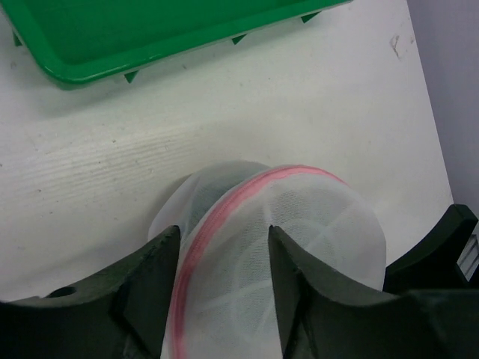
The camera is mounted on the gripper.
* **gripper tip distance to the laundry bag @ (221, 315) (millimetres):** 53
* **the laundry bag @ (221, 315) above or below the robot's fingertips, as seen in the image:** below
